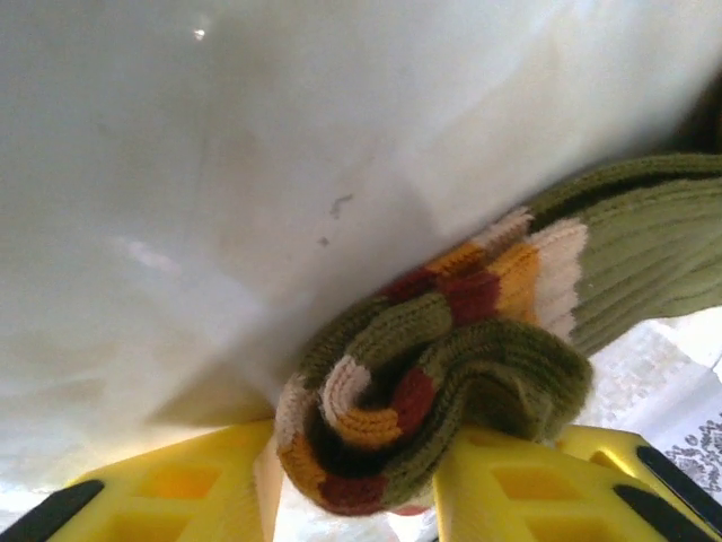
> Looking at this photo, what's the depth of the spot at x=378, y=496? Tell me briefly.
72 millimetres, roughly.
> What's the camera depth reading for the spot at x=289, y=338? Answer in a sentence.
Its depth is about 72 millimetres.
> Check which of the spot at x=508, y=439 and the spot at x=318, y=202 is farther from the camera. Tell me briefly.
the spot at x=508, y=439
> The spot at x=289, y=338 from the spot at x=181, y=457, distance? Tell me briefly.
26 millimetres or so.
